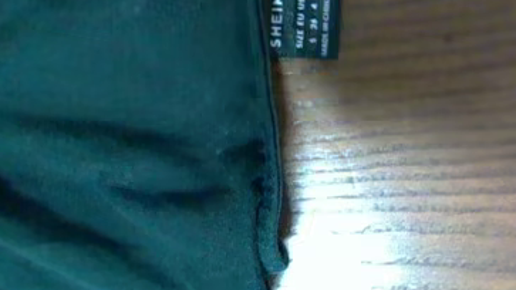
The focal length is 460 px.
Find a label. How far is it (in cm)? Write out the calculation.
Position in the image: (304, 4)
Endpoints: (266, 22), (340, 22)
Apparent size = 340 − 266 = 74 px
Actual size ≈ 2.2 cm
Distance from the camera = focal length × actual size ÷ apparent size = 460 × 2.2 ÷ 74 = 13.7 cm
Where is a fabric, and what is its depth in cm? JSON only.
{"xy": [13, 168], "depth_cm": 18.2}
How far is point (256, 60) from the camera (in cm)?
14.6
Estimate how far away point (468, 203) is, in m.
0.140
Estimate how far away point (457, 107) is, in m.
0.134
